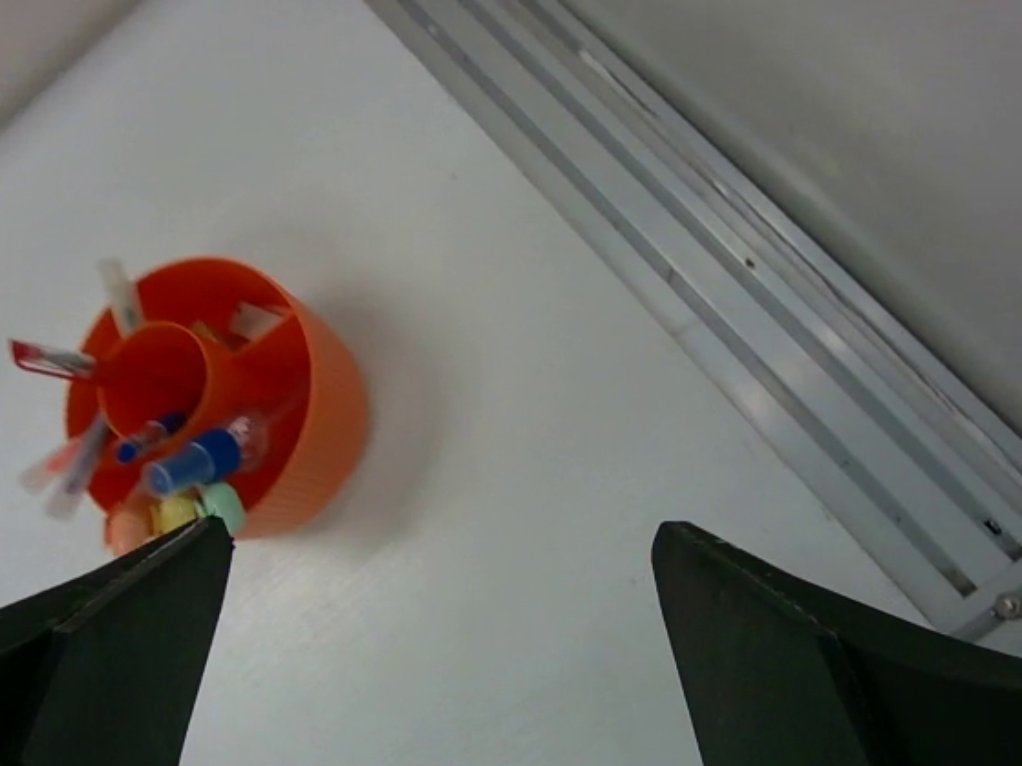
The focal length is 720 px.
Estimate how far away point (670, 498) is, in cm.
38.9
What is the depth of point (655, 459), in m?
0.40
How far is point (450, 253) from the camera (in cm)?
45.2
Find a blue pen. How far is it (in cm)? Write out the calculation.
Location: (156, 430)
Opposite edges: (117, 458), (181, 413)
Span in the image = sqrt((181 - 117)^2 + (458 - 413)^2) = 78 px
True span: about 4.3 cm
Depth = focal length * true span / span in the image = 720 * 4.3 / 78 = 39.7 cm
